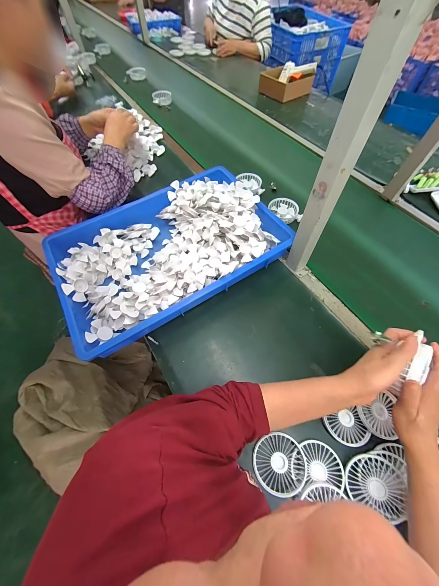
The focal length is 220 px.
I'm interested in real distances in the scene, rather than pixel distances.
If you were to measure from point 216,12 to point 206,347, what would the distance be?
2.19 metres

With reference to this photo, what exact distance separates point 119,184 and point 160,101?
70.9cm

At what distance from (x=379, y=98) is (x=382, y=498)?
57.9cm

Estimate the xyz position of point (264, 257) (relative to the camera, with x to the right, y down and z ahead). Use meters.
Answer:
(0.106, -0.084, 0.533)

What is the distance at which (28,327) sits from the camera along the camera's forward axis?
4.600 ft

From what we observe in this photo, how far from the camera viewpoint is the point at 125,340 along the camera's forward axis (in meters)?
0.47

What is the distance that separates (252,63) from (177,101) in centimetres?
84.7

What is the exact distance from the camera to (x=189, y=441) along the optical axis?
7.91 inches

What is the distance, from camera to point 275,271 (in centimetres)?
59.3

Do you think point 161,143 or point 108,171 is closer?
point 108,171

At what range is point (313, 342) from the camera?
51.0 cm

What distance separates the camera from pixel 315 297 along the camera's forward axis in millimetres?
552

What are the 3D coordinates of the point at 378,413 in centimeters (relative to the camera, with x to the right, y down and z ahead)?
(29.5, 22.4, 41.6)

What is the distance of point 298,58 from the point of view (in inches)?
62.15

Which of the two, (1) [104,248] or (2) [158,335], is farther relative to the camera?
(1) [104,248]

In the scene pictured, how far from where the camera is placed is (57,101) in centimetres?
104.9

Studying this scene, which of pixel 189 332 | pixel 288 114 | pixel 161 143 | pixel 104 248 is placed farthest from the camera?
pixel 288 114

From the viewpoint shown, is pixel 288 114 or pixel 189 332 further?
pixel 288 114

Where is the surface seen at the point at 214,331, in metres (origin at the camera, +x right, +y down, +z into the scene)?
(-0.012, 0.090, 0.530)

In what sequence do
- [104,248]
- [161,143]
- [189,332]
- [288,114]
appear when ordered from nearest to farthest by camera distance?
1. [189,332]
2. [104,248]
3. [161,143]
4. [288,114]

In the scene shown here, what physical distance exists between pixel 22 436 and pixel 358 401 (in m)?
1.21

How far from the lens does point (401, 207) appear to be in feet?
2.34

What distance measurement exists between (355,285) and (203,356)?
1.471ft
